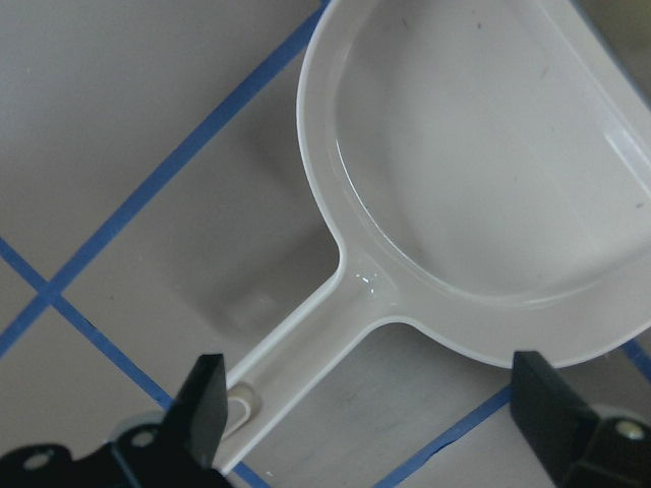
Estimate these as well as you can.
> What's the depth of the point at (612, 18) in this frame?
241 mm
> How much farther away does the point at (282, 407) sit than the point at (42, 471)?
131 mm
> Estimate the distance that separates the point at (282, 407) and the point at (42, 471).
138 mm
> More than 500 mm between the camera and the point at (212, 252)?
No
> Taking depth into account, what's the distance between the point at (269, 92) and the point at (474, 380)?
208 mm
